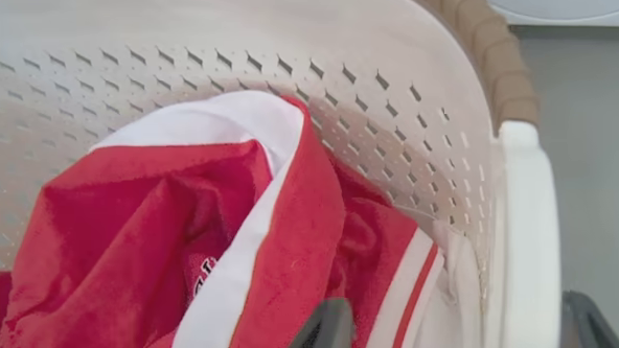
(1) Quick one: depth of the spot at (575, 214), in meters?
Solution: Somewhere near 0.244 meters.
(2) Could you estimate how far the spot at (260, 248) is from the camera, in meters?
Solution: Looks like 0.196 meters.
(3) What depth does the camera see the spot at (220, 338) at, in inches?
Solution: The depth is 7.4 inches.
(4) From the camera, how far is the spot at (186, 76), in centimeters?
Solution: It's 22.3 centimeters away.
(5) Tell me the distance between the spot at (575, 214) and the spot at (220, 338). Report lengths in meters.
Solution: ~0.180 meters
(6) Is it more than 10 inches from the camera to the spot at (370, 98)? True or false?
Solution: False
